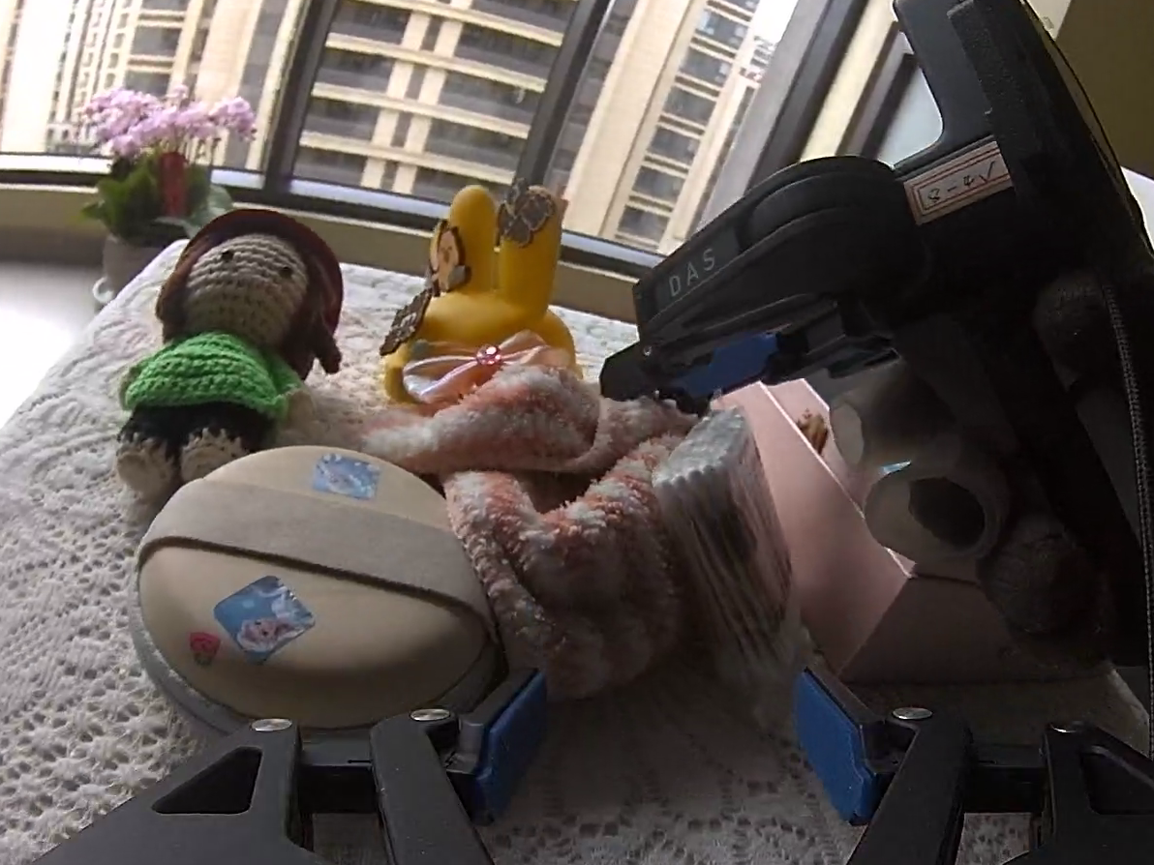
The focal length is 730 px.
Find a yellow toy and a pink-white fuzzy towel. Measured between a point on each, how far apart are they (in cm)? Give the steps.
Yellow toy: at (486, 293), depth: about 28.9 cm
Pink-white fuzzy towel: at (546, 467), depth: about 22.3 cm
Gap across the image: about 8.6 cm
Depth gap = 28.9 - 22.3 = 6.6 cm
Total distance = sqrt(gap across the image^2 + depth gap^2) = sqrt(8.6^2 + 6.6^2) = 10.8 cm
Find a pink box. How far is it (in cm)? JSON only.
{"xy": [885, 625], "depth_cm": 24.3}
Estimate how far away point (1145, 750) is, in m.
0.286
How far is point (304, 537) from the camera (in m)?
0.163
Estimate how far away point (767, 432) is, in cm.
32.6
